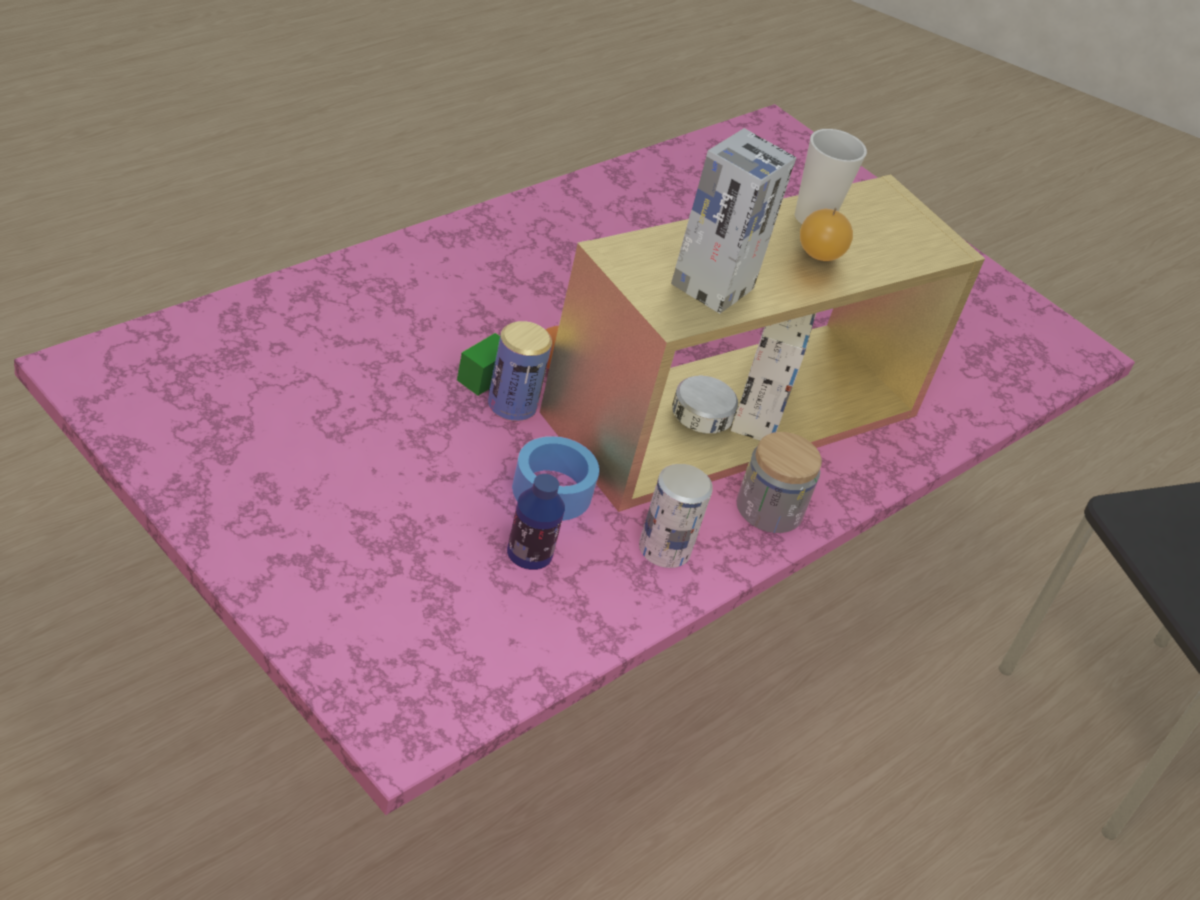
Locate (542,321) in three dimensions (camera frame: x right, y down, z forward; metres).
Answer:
(-0.081, -0.181, 2.294)

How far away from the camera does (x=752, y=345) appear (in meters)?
2.347

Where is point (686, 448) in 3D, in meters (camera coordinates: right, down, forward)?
(0.113, -0.002, 2.131)

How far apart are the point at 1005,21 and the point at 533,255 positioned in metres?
3.115

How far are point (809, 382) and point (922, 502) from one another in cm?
128.8

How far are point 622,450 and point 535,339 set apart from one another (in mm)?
192

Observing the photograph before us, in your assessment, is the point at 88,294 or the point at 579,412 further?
the point at 88,294

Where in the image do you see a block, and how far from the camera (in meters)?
(478, 365), 2.123 meters

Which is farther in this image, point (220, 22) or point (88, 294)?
point (220, 22)

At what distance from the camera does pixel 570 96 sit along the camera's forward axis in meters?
4.427

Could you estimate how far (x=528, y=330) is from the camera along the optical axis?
2.078 m

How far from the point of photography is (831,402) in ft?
7.413

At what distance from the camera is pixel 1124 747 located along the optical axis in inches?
121.61

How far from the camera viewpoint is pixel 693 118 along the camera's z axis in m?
4.468

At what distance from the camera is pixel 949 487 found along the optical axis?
354.3cm

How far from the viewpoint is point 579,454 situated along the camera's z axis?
2.041m

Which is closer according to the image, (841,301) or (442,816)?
(841,301)

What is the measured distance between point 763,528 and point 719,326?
300mm
